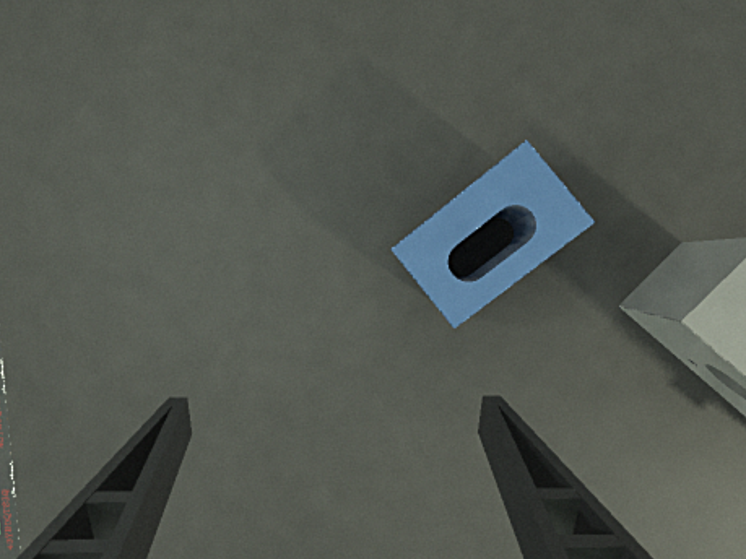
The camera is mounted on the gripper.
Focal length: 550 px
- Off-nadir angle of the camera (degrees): 7°
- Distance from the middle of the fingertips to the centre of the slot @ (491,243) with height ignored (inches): 1.9 inches
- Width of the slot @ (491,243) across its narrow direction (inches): 0.6 inches
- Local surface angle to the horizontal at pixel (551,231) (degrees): 0°
